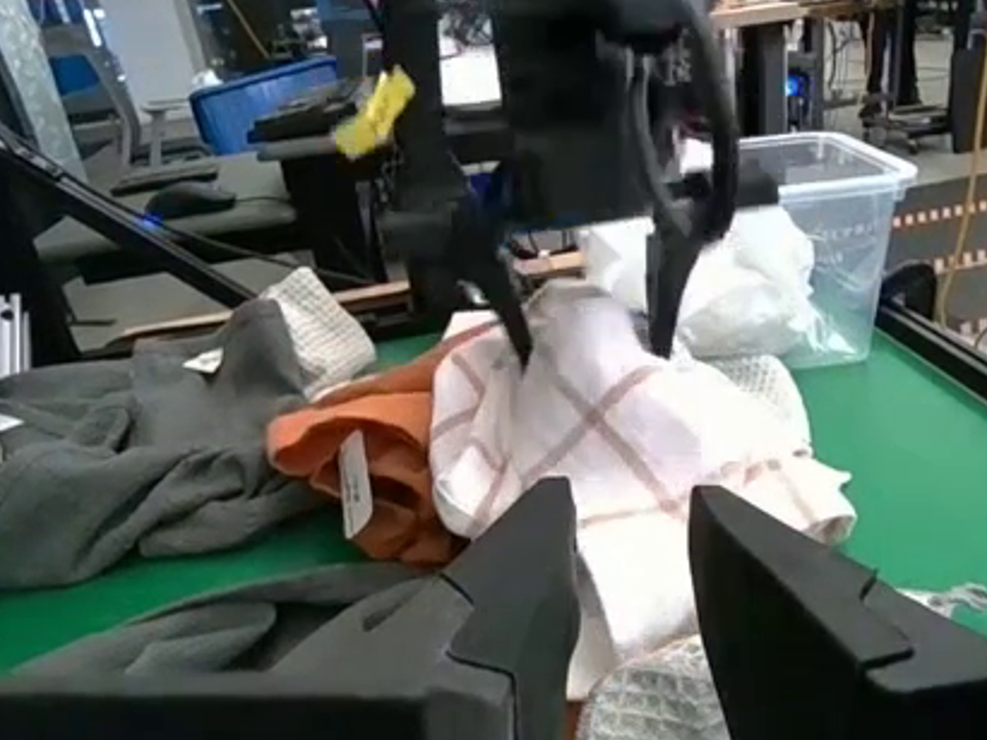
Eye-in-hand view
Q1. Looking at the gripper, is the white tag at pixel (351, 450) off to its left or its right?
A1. left

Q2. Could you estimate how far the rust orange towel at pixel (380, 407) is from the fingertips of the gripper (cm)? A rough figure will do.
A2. 34 cm

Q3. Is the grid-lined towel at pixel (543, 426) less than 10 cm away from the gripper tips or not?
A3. no

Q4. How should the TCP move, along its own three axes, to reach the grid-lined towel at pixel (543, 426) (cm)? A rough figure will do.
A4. 2 cm to the left / 9 cm down / 22 cm forward

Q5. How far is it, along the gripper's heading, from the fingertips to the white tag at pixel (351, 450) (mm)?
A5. 283 mm

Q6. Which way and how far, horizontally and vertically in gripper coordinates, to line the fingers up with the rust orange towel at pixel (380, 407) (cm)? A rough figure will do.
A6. 11 cm to the left / 11 cm down

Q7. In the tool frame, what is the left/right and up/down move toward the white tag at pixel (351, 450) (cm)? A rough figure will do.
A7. 12 cm to the left / 13 cm down

